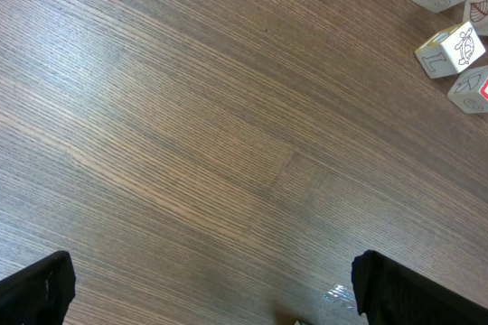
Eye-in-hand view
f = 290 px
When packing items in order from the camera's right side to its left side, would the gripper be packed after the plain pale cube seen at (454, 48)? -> Yes
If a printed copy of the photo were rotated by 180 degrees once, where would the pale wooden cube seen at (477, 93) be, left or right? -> Left
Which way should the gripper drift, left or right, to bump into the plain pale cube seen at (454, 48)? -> Right
